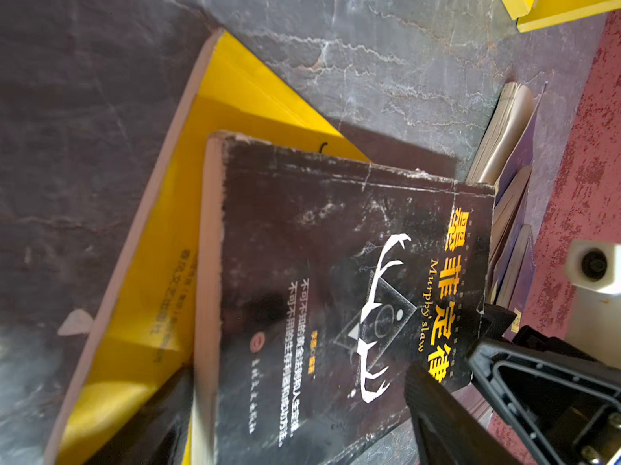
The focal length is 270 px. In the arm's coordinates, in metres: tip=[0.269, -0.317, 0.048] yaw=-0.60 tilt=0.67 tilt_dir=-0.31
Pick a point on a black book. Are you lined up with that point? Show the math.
Black book: pixel (333, 280)
Going straight down, the gripper lands at: (287, 370)
Error right in the picture: about 0.025 m
Error up in the picture: about 0.026 m
Picture right, in the arm's axes = (cos(yaw), sin(yaw)) = (cos(-0.60), sin(-0.60)) = (0.825, -0.565)
Picture up, in the arm's axes = (-sin(yaw), cos(yaw)) = (0.565, 0.825)
Move = error right * picture right + error up * picture up = 0.025 * (0.825, -0.565) + 0.026 * (0.565, 0.825) = (0.035, 0.007) m
New position = tip + move = (0.269, -0.317) + (0.035, 0.007) = (0.304, -0.310) m
Length of the move = sqrt(0.035^2 + 0.007^2) = 0.036 m
Lined up (within 0.02 m)? 0.036 >= 0.02, so no
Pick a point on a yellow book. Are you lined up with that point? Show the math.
Yellow book: pixel (170, 238)
Going straight down, the gripper lands at: (287, 370)
Error right in the picture: about -0.030 m
Error up in the picture: about 0.050 m
Picture right, in the arm's axes = (cos(yaw), sin(yaw)) = (cos(-0.60), sin(-0.60)) = (0.825, -0.565)
Picture up, in the arm's axes = (-sin(yaw), cos(yaw)) = (0.565, 0.825)
Move = error right * picture right + error up * picture up = -0.030 * (0.825, -0.565) + 0.050 * (0.565, 0.825) = (0.003, 0.058) m
New position = tip + move = (0.269, -0.317) + (0.003, 0.058) = (0.272, -0.259) m
Length of the move = sqrt(0.003^2 + 0.058^2) = 0.058 m
Lined up (within 0.02 m)? 0.058 >= 0.02, so no
